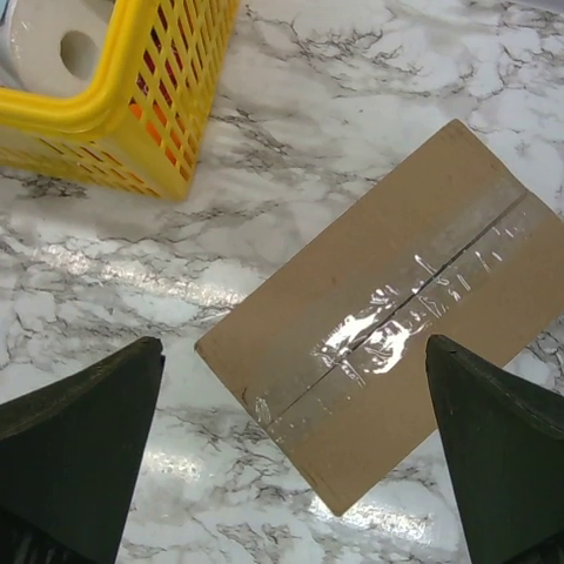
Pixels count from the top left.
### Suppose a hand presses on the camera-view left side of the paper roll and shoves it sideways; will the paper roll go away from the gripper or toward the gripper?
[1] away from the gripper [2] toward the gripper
[2]

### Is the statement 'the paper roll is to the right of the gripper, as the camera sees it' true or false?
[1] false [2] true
[1]

